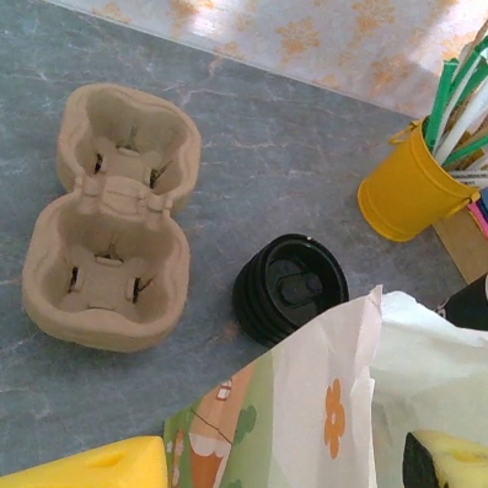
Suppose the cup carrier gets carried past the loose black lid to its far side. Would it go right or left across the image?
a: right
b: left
a
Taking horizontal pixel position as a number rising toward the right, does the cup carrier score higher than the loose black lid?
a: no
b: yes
a
